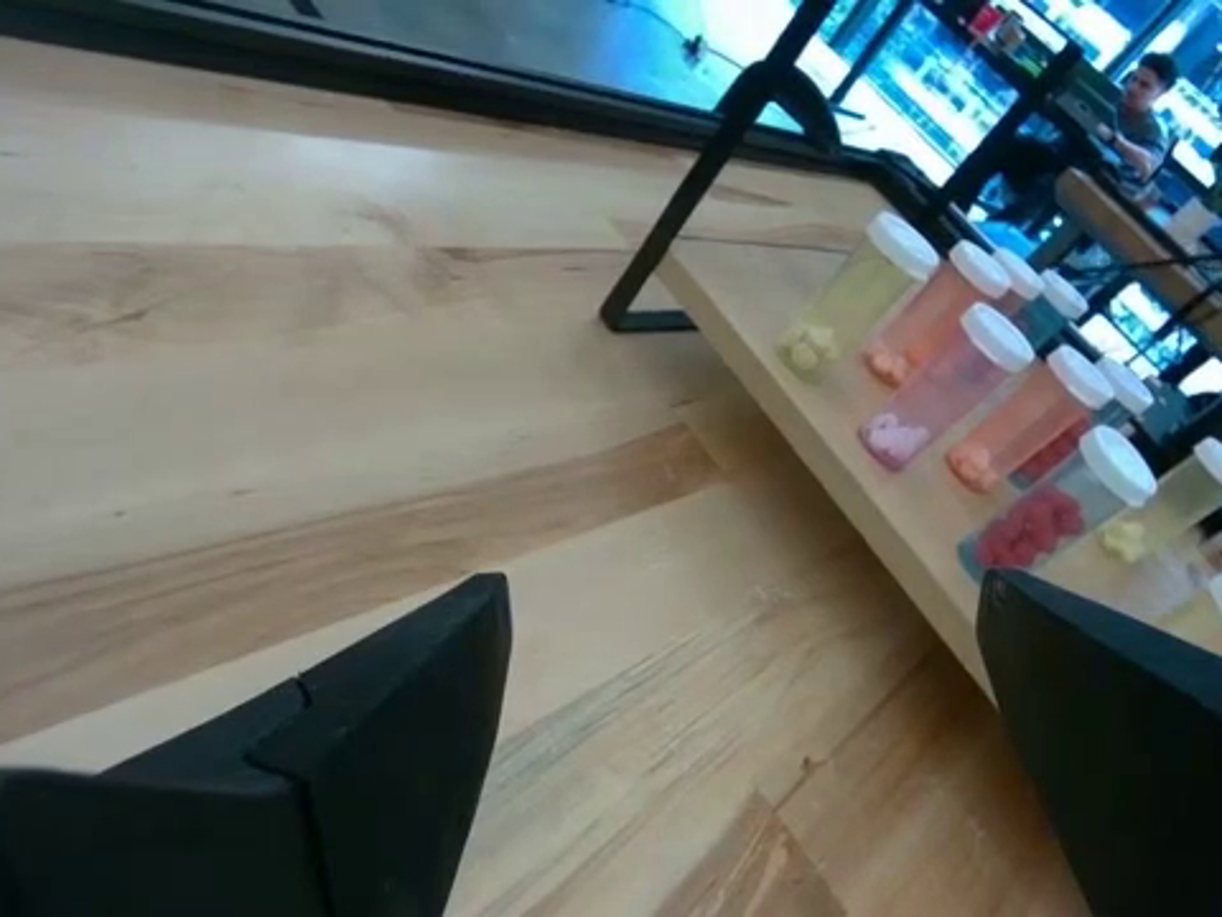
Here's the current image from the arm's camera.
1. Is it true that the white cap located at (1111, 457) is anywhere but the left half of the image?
yes
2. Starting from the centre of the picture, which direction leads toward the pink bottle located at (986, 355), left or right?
right
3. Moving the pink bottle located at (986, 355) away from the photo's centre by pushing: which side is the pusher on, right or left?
left
